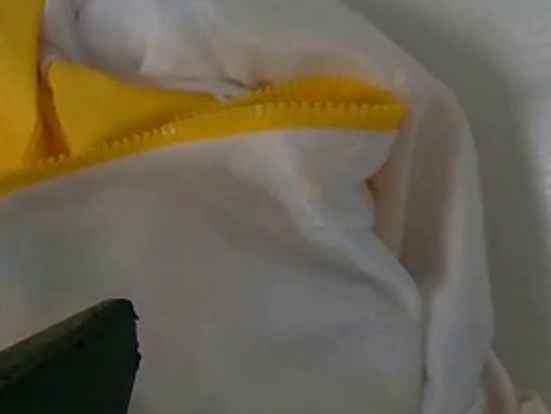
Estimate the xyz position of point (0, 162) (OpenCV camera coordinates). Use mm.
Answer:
(-99, -16, 302)

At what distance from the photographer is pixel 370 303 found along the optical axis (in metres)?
0.241

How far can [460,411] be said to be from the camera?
241mm

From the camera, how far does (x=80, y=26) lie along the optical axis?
0.308 m

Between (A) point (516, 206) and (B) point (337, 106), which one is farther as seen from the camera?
(A) point (516, 206)

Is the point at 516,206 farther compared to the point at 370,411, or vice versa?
the point at 516,206

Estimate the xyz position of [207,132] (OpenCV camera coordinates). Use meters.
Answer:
(-0.021, -0.024, 0.254)

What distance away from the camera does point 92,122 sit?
0.940ft

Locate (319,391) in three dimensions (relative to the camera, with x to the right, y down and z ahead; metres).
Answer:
(0.014, 0.055, 0.235)

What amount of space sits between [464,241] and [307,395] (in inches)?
2.83

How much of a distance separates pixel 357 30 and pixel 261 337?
0.113 metres

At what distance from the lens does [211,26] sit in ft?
0.941

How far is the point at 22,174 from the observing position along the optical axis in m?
0.262

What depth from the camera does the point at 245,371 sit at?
9.10 inches

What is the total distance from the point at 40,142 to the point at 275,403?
0.433 ft

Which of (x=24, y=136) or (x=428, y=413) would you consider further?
(x=24, y=136)

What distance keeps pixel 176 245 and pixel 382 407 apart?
8.0 centimetres

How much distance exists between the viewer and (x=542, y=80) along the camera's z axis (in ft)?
0.886

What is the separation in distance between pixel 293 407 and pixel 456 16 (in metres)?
0.156

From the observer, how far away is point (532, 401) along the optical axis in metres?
0.257

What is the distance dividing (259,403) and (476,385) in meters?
0.071
